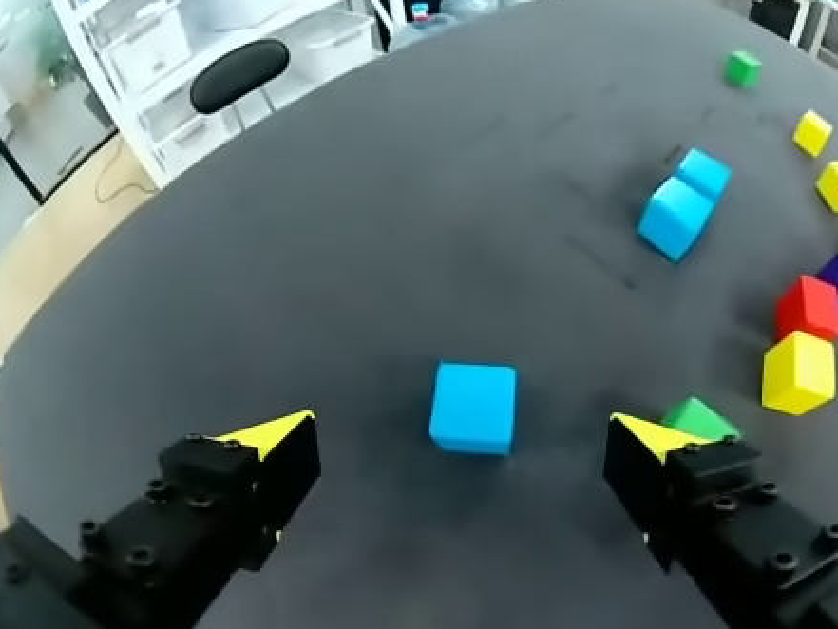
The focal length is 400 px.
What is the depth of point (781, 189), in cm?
23.5
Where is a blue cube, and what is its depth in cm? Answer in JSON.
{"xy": [474, 396], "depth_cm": 14.5}
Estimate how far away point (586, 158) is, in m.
0.259
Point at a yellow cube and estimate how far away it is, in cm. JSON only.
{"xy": [799, 367], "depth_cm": 13.2}
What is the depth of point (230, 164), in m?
0.289
